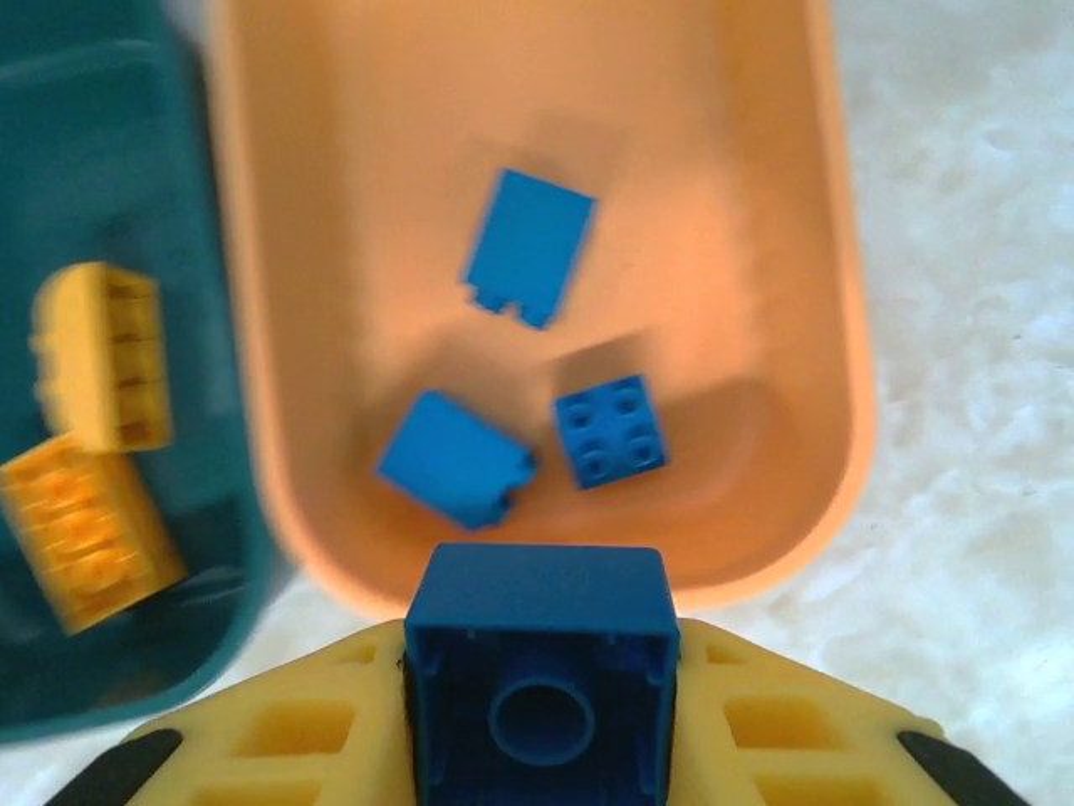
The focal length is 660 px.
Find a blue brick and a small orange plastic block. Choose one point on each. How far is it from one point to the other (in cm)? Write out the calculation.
Blue brick: pixel (445, 457), depth ≈ 20.8 cm
Small orange plastic block: pixel (98, 549), depth ≈ 22.7 cm
Difference in the image plane ≈ 12.8 cm
Depth difference = 22.7 − 20.8 = 1.9 cm
Total distance = √(difference in the image plane² + depth difference²) = √(12.8² + 1.9²) = 12.9 cm
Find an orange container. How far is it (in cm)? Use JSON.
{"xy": [371, 118], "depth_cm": 23.9}
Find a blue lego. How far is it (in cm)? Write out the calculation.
Location: (542, 647)
Edge pixels: (406, 674), (675, 674)
Size in pixels = 675 − 406 = 269 px
Physical size ≈ 3.1 cm
Depth = focal length × physical size ÷ size in pixels = 660 × 3.1 ÷ 269 = 7.6 cm
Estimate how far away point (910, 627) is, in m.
0.231
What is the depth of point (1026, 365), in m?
0.228
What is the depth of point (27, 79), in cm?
24.7
